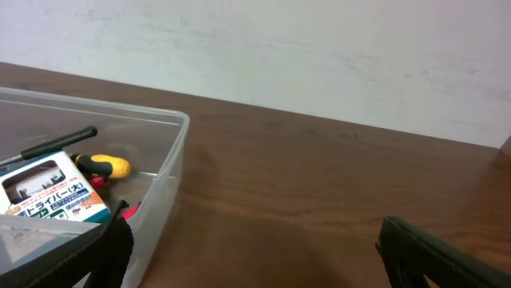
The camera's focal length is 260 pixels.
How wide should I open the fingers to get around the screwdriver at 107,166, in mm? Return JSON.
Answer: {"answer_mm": 25}
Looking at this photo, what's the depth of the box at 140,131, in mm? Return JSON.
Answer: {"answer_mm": 334}
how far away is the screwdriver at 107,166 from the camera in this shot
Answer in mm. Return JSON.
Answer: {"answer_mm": 301}
